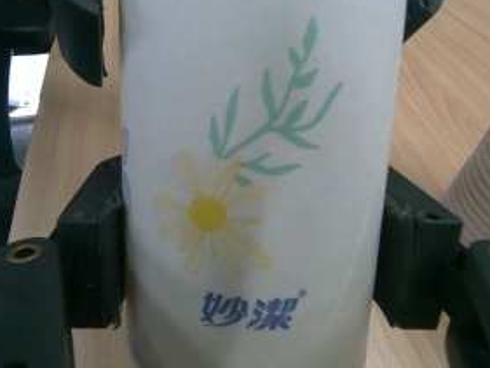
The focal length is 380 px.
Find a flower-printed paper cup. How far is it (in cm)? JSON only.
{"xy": [260, 49], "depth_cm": 5.6}
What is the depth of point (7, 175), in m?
0.434
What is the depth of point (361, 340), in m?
0.079
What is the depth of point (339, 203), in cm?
6.4
